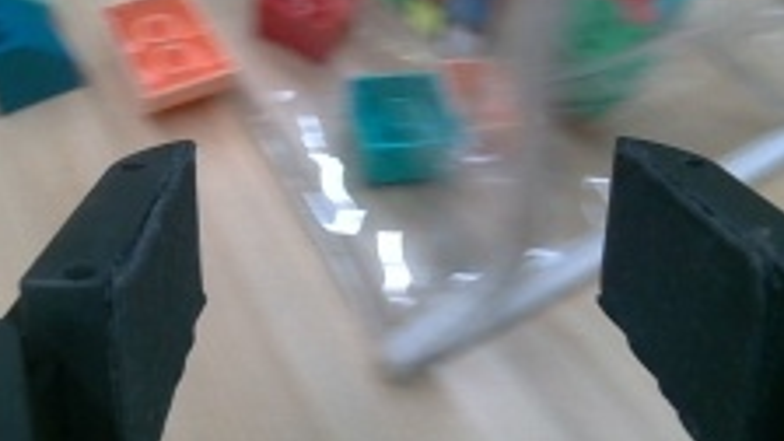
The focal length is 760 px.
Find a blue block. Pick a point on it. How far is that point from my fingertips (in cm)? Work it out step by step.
Where the fingertips would meet: at (398, 184), depth ≈ 11.2 cm
Blue block: at (404, 120), depth ≈ 25.1 cm
Ahead = object depth − fingertip depth = 25.1 − 11.2 = 13.9 cm
Right of the fingertips ≈ 1.3 cm
Down from the fingertips ≈ -1.3 cm
Distance = √(ahead² + right² + down²) = √(13.9² + 1.3² + (-1.3)²) = 14.0 cm
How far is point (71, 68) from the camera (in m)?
0.26
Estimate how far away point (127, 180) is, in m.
0.09
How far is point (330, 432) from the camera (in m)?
0.20
